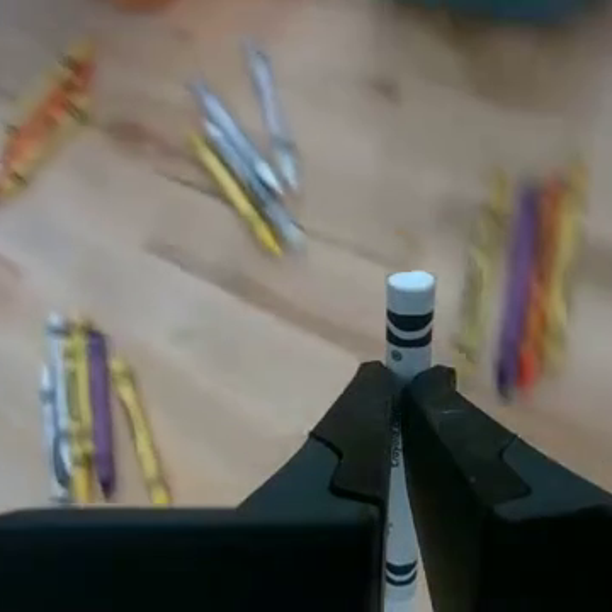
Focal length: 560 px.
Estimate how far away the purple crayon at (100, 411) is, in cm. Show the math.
Real size ≈ 9.2 cm
Opposite edges: (95, 330), (107, 496)
Apparent size = √((107 − 95)² + (496 − 330)²) = 166 px
Distance = focal length × real size ÷ apparent size = 560 × 9.2 ÷ 166 = 31.0 cm
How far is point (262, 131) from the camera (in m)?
0.30
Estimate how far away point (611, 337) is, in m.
0.22
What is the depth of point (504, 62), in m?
0.26
